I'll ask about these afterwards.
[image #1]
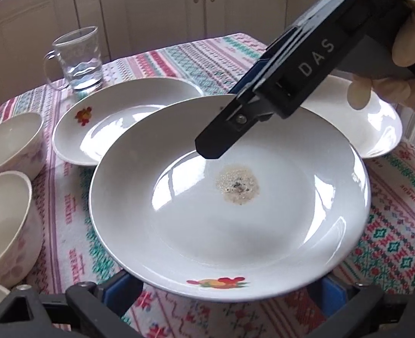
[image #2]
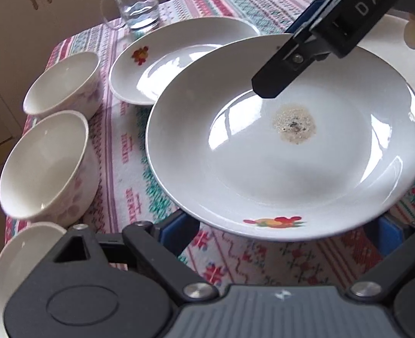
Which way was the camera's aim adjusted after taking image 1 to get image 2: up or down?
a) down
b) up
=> a
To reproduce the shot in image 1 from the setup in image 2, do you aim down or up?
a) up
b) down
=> a
